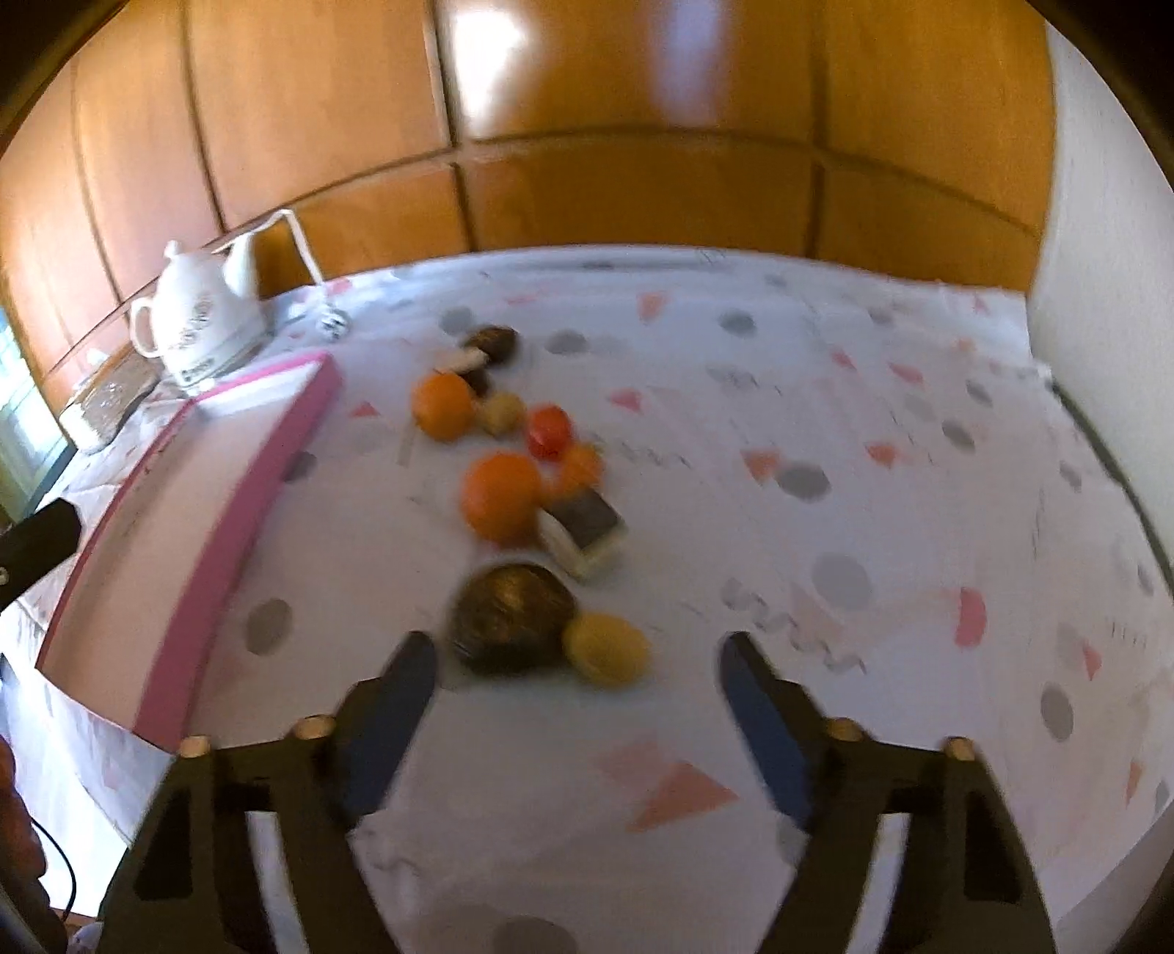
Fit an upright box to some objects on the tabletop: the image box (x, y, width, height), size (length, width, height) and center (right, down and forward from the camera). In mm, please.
- small yellow-brown ball: [563, 613, 88, 75], [28, 21, 18], [7, 62, 147] mm
- dark brown round object: [448, 564, 130, 111], [45, 36, 22], [-26, 54, 155] mm
- small dark brown object: [539, 487, 87, 93], [24, 24, 29], [-2, 24, 180] mm
- orange fruit: [460, 453, 83, 94], [35, 26, 30], [-36, 12, 195] mm

